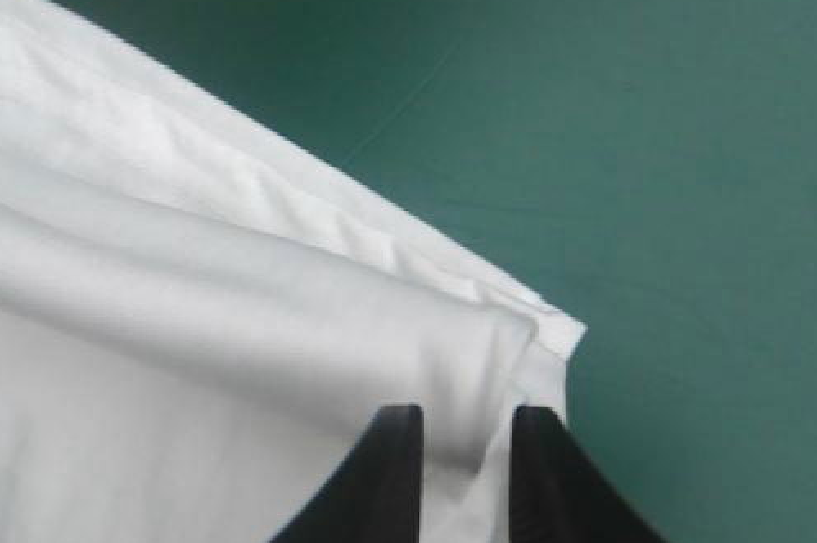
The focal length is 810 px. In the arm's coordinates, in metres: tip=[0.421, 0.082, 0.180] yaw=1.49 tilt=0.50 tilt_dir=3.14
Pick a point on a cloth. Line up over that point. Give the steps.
Cloth: pixel (182, 309)
Where the gripper would land: (476, 420)
Offset right in the image ≈ -0.077 m
Offset up in the image ≈ 0.028 m
Image right, in the arm's axes = (cos(yaw), sin(yaw)) = (cos(1.49), sin(1.49)) = (0.081, 0.997)
Image up, in the arm's axes = (-sin(yaw), cos(yaw)) = (-0.997, 0.081)
Move = offset right · image right + offset up · image up = -0.077 · (0.081, 0.997) + 0.028 · (-0.997, 0.081) = (-0.034, -0.075) m
New position = tip + move = (0.421, 0.082) + (-0.034, -0.075) = (0.387, 0.007) m
Length of the move = √((-0.034)² + (-0.075)²) = 0.082 m
Lined up already (within 0.02 m)? 0.082 ≥ 0.02, so no
